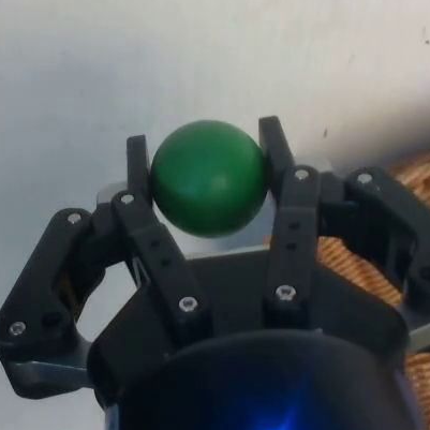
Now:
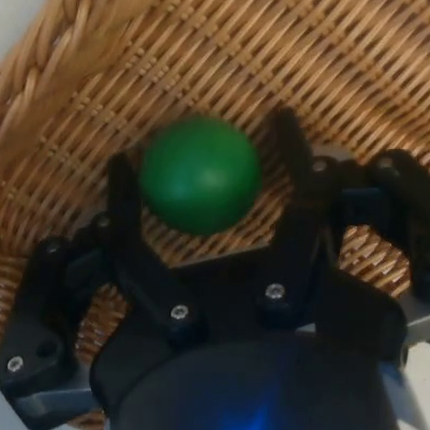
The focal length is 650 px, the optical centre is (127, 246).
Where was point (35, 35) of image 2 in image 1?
out of view
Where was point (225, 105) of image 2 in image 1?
out of view
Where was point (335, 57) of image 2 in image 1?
out of view
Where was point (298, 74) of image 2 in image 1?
out of view
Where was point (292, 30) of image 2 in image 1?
out of view
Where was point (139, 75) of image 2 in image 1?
out of view
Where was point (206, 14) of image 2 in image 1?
out of view
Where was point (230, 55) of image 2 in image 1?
out of view
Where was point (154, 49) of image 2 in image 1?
out of view
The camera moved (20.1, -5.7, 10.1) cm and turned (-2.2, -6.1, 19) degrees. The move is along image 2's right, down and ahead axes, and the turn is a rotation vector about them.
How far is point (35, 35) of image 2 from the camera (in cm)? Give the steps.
Match in image 1: out of view, so can't triangulate
Estimated depth ≈ 18.4 cm
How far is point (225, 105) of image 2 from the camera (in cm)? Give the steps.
Match in image 1: out of view, so can't triangulate
Estimated depth ≈ 25.2 cm
